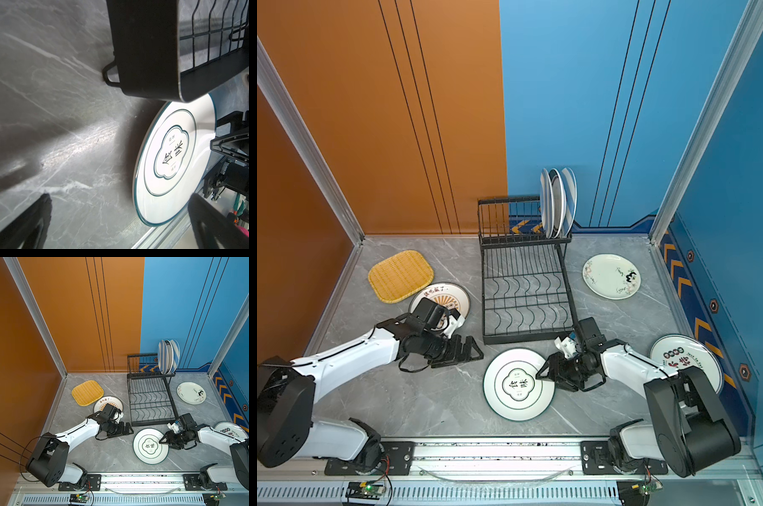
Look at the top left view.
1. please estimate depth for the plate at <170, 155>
about 21.7 centimetres
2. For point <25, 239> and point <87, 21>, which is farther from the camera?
point <87, 21>
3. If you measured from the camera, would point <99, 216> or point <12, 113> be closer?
point <12, 113>
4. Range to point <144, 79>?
about 8.6 centimetres
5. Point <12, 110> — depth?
about 9.1 centimetres
